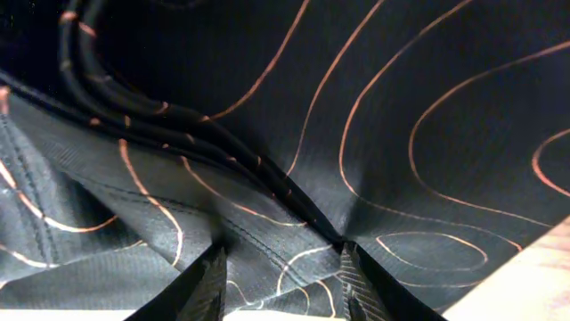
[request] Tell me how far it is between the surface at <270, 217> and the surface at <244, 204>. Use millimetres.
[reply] 10 millimetres
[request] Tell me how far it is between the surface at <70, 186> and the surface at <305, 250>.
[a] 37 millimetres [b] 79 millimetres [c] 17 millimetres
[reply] b
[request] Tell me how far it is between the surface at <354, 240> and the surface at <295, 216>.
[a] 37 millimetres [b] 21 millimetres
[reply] a
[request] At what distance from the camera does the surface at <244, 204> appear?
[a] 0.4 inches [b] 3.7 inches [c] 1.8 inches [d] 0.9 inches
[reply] b
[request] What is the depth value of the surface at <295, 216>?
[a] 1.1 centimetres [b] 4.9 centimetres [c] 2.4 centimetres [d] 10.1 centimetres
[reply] d
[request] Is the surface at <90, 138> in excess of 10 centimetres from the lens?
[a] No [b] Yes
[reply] a
